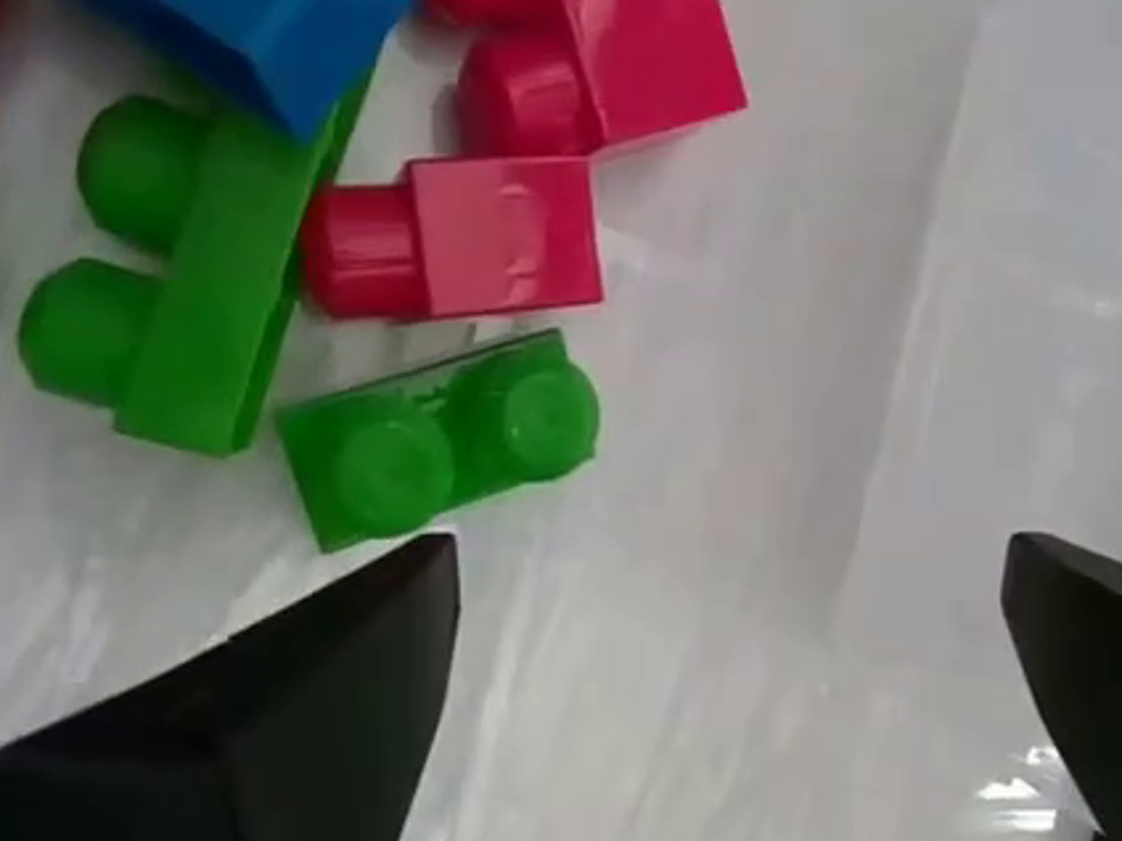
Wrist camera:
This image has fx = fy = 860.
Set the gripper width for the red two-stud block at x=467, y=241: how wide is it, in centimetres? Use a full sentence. To fit around the red two-stud block at x=467, y=241, the fingers should spread 3.0 cm.
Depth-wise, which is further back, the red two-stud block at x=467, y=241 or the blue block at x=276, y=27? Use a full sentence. In terms of distance to the camera, between the red two-stud block at x=467, y=241 and the blue block at x=276, y=27 the larger belongs to the red two-stud block.
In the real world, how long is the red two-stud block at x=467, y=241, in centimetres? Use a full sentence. Judging from the image, the red two-stud block at x=467, y=241 is about 5.7 cm long.
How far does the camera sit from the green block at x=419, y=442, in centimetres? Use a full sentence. The green block at x=419, y=442 has a depth from the camera of 16.5 cm.
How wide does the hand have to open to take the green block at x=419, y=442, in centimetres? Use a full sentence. The estimated width of the green block at x=419, y=442 is 3.0 cm.
